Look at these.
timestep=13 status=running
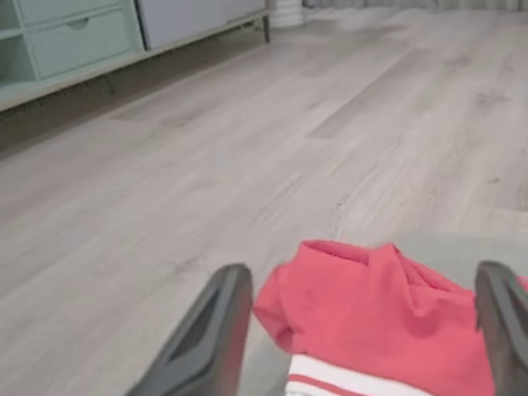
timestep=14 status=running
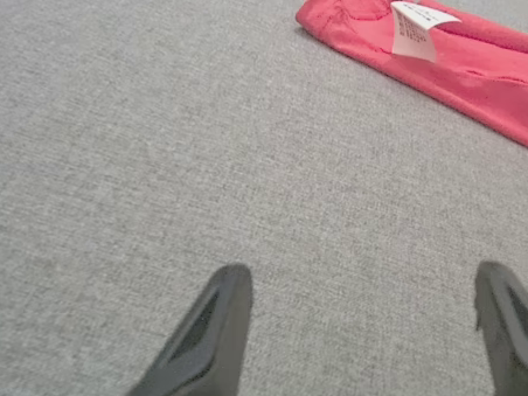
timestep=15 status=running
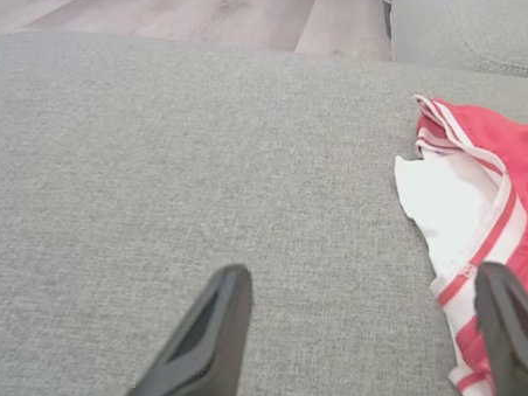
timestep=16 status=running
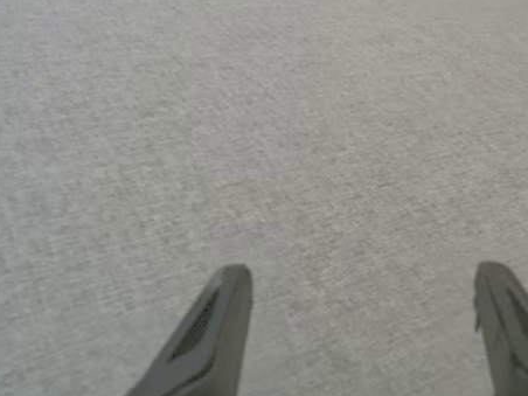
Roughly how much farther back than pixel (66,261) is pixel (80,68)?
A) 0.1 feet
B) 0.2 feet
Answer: B) 0.2 feet
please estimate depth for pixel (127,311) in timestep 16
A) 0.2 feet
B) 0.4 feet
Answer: B) 0.4 feet
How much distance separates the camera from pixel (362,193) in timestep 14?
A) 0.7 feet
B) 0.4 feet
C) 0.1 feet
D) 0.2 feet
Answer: A) 0.7 feet
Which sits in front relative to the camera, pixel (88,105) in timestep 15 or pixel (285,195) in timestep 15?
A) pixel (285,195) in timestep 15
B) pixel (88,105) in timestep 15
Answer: A) pixel (285,195) in timestep 15
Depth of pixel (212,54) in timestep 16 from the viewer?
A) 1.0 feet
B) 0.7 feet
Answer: B) 0.7 feet
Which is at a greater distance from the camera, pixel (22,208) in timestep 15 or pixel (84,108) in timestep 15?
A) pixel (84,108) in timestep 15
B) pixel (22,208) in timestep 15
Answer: A) pixel (84,108) in timestep 15
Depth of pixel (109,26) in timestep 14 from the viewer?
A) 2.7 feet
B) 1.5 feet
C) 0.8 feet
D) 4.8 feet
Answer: C) 0.8 feet
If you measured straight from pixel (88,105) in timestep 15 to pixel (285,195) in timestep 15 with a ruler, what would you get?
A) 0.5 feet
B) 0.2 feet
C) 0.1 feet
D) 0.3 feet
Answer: A) 0.5 feet
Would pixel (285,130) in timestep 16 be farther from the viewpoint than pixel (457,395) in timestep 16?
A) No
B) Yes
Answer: B) Yes
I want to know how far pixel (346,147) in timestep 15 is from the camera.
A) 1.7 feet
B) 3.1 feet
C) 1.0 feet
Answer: C) 1.0 feet
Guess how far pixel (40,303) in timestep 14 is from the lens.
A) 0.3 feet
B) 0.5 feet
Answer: B) 0.5 feet
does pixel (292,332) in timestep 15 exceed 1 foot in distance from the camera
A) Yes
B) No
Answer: B) No
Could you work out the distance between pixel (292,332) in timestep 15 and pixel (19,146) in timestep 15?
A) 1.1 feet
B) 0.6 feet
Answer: B) 0.6 feet
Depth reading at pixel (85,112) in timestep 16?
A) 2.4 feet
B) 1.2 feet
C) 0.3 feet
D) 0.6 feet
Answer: D) 0.6 feet
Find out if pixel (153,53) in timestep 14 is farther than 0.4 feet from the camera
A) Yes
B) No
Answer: A) Yes
